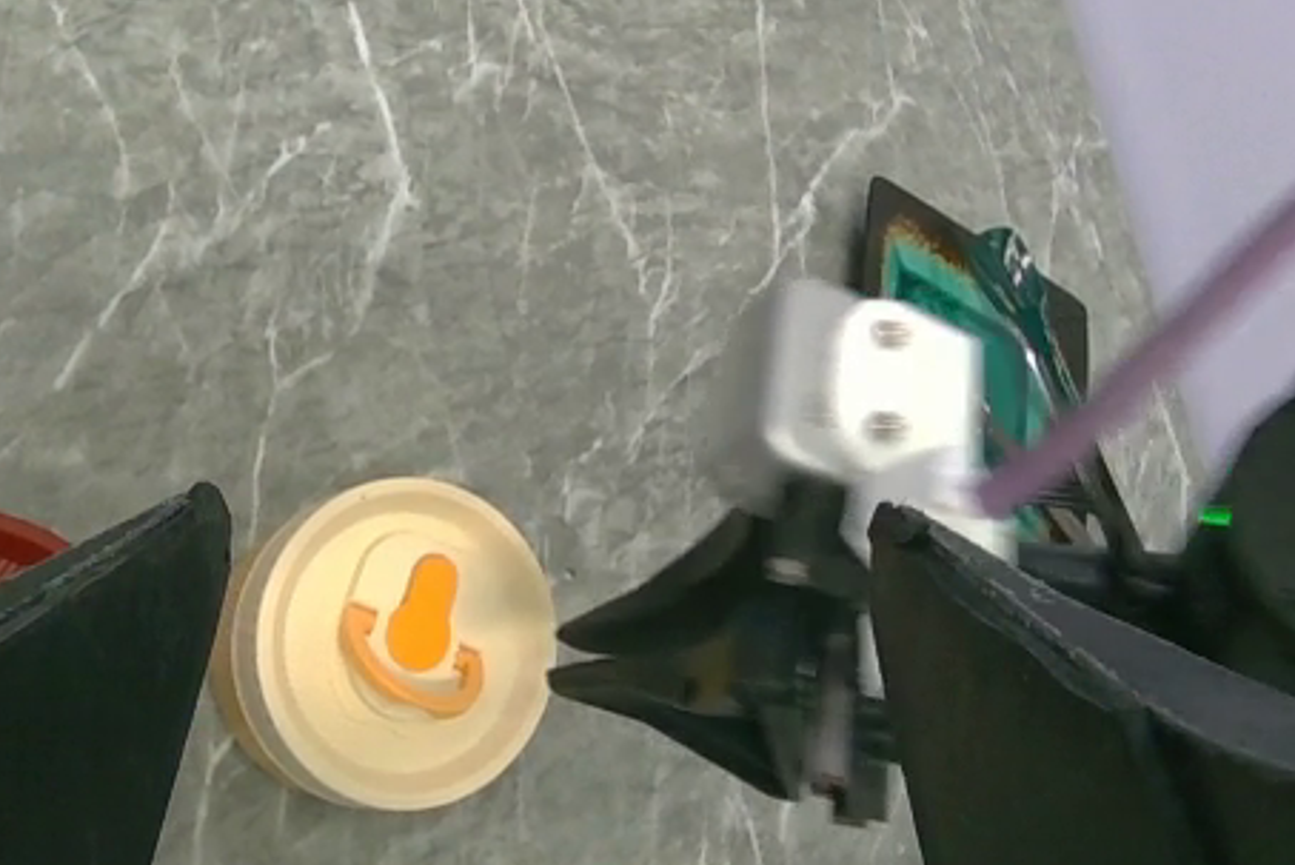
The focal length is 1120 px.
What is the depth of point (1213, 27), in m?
0.86
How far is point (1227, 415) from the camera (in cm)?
88.1
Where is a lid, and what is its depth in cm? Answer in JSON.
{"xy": [386, 638], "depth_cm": 38.8}
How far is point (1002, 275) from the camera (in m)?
0.71
